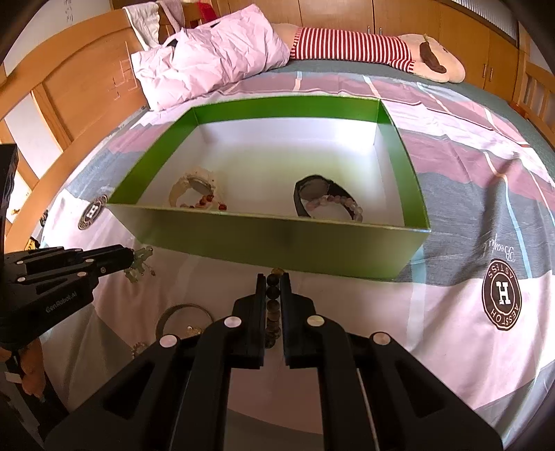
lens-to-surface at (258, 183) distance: 0.25 m
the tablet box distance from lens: No tablet box in this image
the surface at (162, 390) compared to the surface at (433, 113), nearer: The surface at (162, 390)
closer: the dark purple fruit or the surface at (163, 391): Dark purple fruit not found
